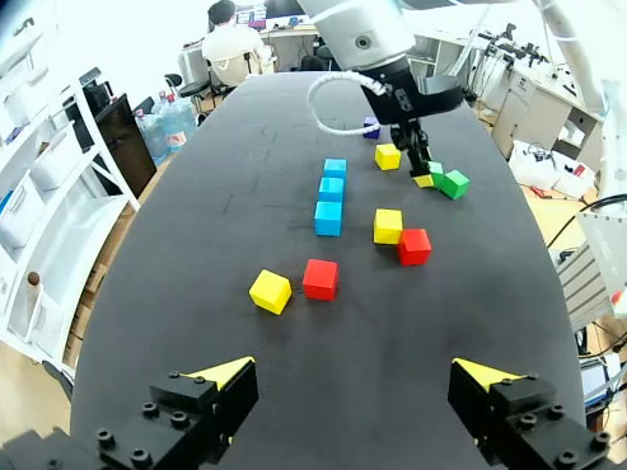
- How broad is the red cube near x=321, y=275?
- 3.2 centimetres
- How broad is the yellow cube near x=270, y=291?
- 3.8 centimetres
- Can you tell me whether the red cube near x=321, y=275 or the small green cube near x=457, y=183 is closer to the camera?
- The red cube
